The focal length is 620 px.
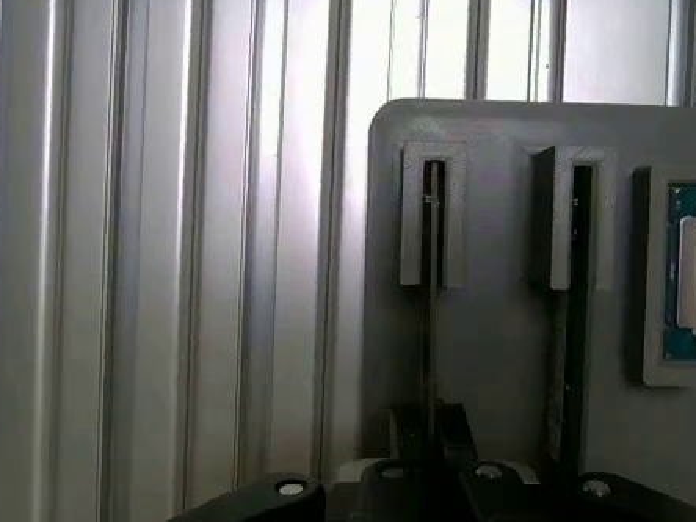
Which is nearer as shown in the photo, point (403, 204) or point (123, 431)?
point (403, 204)

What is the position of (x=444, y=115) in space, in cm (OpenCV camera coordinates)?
(2.7, -4.0, 16.8)

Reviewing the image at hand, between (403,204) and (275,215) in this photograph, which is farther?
(275,215)

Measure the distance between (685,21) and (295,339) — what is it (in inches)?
5.78

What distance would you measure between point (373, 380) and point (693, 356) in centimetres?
8.5

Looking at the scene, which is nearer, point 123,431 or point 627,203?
point 627,203

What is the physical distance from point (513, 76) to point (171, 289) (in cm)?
11.6

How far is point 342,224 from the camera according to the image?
178 mm

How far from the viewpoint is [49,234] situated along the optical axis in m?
0.184

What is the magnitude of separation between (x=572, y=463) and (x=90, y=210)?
150mm

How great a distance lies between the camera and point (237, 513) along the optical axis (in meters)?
0.093

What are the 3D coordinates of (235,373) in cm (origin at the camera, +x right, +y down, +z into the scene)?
(-3.2, 3.3, 18.3)

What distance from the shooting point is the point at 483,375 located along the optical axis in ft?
0.559

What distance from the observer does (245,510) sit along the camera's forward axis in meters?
0.094

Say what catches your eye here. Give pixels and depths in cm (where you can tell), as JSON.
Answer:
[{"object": "ram", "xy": [427, 312]}, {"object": "grey holder", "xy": [502, 375], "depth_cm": 17.0}]

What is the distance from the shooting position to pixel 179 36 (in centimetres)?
17.9

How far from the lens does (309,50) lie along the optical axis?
17.7 cm

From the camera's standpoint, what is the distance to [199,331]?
183mm
